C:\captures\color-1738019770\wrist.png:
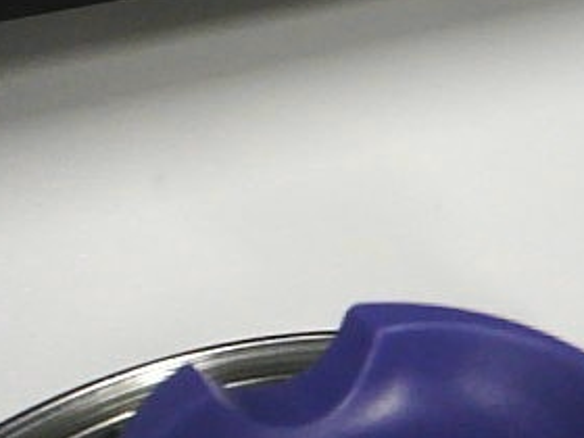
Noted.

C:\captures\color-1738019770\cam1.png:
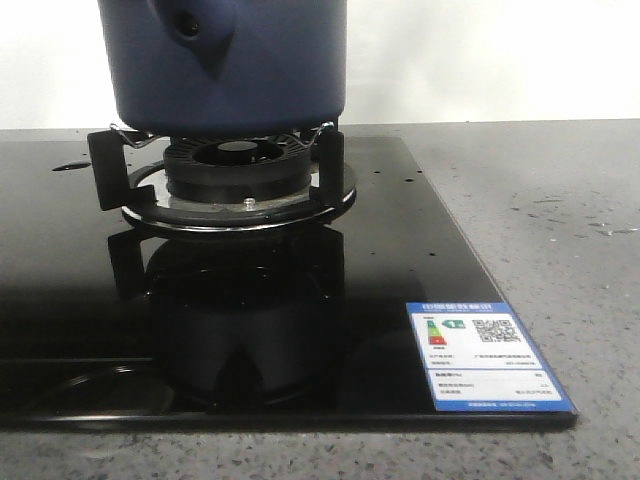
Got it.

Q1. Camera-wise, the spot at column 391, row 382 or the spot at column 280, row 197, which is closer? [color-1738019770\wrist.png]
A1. the spot at column 391, row 382

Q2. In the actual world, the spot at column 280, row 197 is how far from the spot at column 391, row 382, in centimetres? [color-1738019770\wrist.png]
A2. 26.2 centimeters

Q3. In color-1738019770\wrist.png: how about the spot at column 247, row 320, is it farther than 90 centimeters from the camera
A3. no

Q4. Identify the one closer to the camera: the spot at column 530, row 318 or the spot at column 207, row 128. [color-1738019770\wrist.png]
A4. the spot at column 207, row 128

